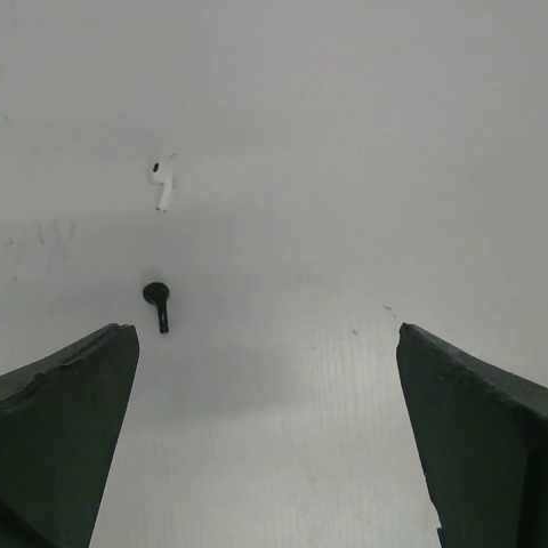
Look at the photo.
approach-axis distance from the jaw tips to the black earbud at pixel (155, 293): 8.9 cm.
